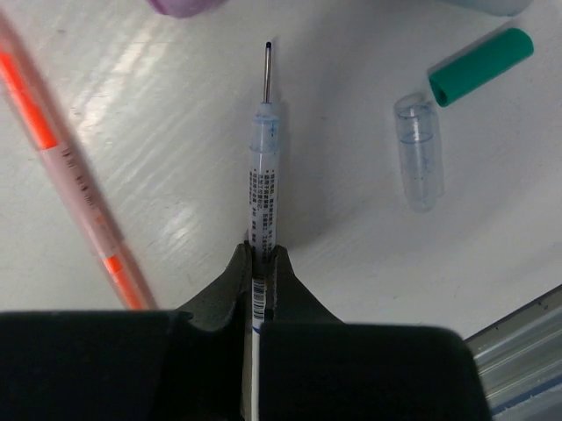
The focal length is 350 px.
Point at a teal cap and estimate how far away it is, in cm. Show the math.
Pixel: (479, 66)
Endpoints: (472, 51), (489, 79)
Apparent size = sqrt((489 - 472)^2 + (79 - 51)^2) = 33 px
Real size ≈ 1.1 cm
Depth = focal length * real size / apparent size = 350 * 1.1 / 33 = 11.7 cm
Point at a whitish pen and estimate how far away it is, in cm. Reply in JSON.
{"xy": [264, 167], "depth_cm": 12.4}
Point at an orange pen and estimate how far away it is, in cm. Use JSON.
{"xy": [61, 175], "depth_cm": 12.6}
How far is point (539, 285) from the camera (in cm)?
18.0
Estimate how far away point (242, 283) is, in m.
0.100
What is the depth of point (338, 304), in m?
0.175
